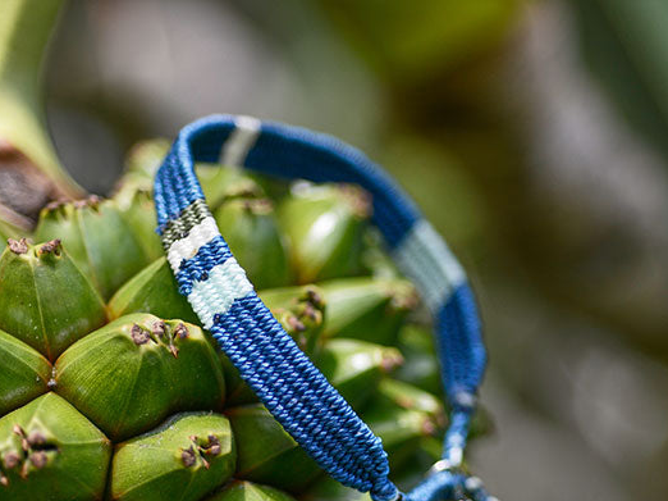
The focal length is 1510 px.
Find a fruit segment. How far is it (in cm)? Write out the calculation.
Position in the image: (140, 374)
Edge pixels: (56, 383), (219, 365)
Apparent span = √((219 - 56)² + (383 - 365)²) = 164 px
Physical span ≈ 2.8 cm
Depth = focal length × physical span / apparent span = 1510 × 2.8 / 164 = 25.8 cm
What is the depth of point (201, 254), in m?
0.266
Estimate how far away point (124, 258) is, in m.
0.282
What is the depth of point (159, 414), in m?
0.261
